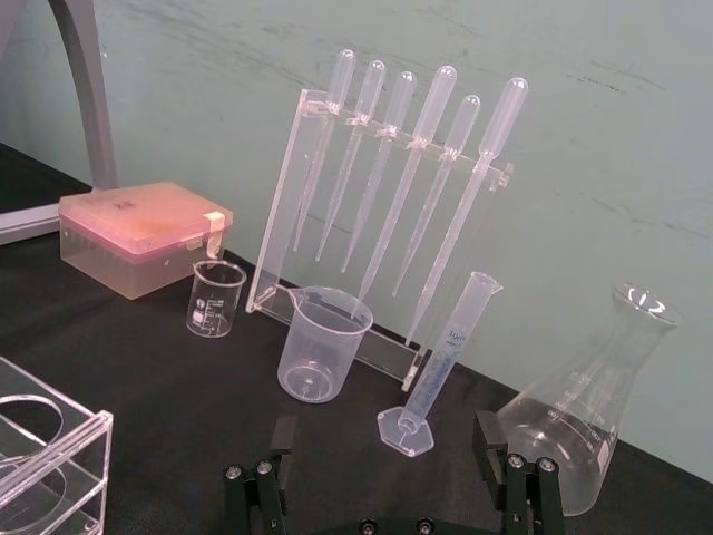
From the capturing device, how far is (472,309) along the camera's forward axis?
268mm

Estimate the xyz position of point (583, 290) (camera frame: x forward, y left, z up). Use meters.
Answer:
(0.590, -0.301, -0.021)

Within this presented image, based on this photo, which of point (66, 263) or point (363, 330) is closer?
point (363, 330)

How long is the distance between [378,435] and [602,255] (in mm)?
424

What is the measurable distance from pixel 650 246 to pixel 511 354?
9.20 inches

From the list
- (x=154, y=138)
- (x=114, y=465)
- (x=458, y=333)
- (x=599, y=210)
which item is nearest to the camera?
(x=114, y=465)

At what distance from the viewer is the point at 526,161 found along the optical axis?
1.858 ft

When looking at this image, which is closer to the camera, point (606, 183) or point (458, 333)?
point (458, 333)

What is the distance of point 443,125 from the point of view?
0.586 meters

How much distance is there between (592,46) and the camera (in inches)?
19.88

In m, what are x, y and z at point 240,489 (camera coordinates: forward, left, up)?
(0.140, 0.039, -0.069)

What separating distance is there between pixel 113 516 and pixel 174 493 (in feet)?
0.094

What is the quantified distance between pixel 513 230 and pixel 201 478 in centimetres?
49.7

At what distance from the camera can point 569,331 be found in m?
0.614

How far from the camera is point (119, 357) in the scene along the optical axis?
0.956 feet

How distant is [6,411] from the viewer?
23.3 cm

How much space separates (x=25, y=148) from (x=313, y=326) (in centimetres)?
92.5

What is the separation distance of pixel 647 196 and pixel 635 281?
4.31 inches

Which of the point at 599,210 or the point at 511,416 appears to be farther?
the point at 599,210

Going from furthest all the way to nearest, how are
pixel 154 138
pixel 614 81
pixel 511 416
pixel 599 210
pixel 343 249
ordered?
pixel 154 138
pixel 343 249
pixel 599 210
pixel 614 81
pixel 511 416

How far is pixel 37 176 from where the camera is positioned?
47.3cm

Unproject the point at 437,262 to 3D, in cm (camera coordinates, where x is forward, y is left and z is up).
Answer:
(33.1, -5.7, 0.9)

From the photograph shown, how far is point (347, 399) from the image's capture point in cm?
32.7
